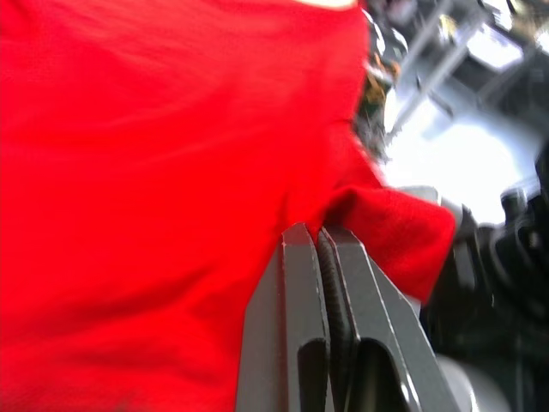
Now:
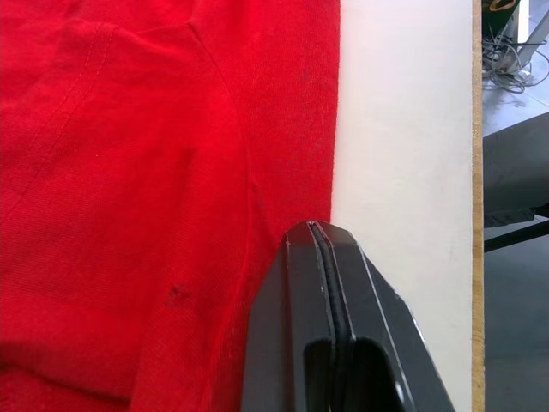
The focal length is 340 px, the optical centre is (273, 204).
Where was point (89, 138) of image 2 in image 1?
[50, 180]
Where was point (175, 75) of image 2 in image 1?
[124, 140]
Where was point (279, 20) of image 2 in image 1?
[207, 114]
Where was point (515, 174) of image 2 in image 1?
hidden
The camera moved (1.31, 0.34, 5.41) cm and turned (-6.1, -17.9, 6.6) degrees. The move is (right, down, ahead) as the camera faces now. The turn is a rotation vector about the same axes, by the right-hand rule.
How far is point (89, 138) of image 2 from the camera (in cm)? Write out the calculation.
Same point in image 1: (50, 180)
Lens distortion: small
Corrected for the turn = (50, 180) rotated by (6.1, 17.9, -6.6) degrees = (175, 166)
Shift in x = 175 − 89 = 86 px
Pixels from centre = 175 − 273 = -98 px
Depth = (focal length × move right − pixels from centre × move ahead) / shift = (340 × 1.31 − (-98) × 5.41) / 86 = (445.4 − (-530.18)) / 86 = 975.58 / 86 = 11.3 cm
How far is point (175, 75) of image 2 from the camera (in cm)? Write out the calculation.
Same point in image 1: (124, 140)
Lens distortion: small
Corrected for the turn = (124, 140) rotated by (6.1, 17.9, -6.6) degrees = (229, 119)
Shift in x = 229 − 175 = 54 px
Pixels from centre = 229 − 273 = -44 px
Depth = (focal length × move right − pixels from centre × move ahead) / shift = (340 × 1.31 − (-44) × 5.41) / 54 = (445.4 − (-238.04)) / 54 = 683.44 / 54 = 12.7 cm
